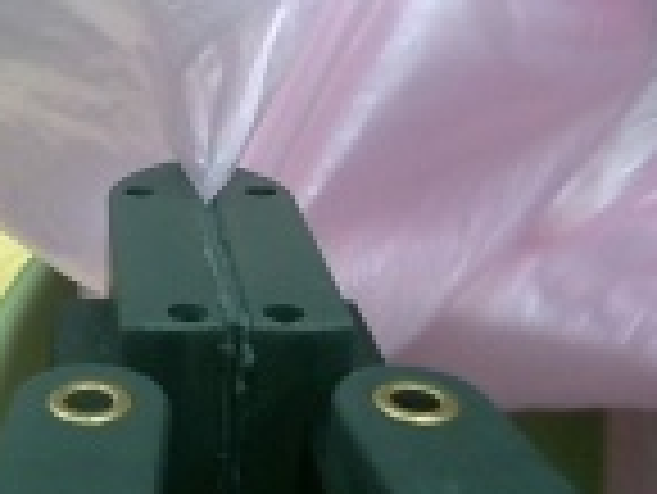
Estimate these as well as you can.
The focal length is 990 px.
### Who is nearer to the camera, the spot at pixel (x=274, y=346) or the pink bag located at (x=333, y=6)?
the spot at pixel (x=274, y=346)

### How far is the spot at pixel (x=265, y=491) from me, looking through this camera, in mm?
89 millimeters

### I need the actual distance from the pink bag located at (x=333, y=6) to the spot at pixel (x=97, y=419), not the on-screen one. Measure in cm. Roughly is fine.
9 centimeters

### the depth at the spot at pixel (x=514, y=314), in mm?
159 millimeters

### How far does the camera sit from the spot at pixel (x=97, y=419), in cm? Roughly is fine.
7 centimeters

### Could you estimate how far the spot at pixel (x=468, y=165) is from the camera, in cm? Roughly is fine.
16 centimeters

